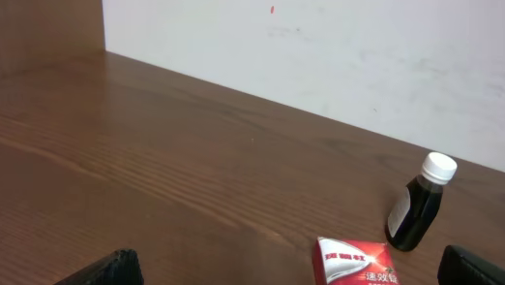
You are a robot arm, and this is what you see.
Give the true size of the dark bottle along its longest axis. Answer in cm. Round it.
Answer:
Maybe 11 centimetres.
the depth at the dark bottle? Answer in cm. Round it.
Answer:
I'd say 33 centimetres.
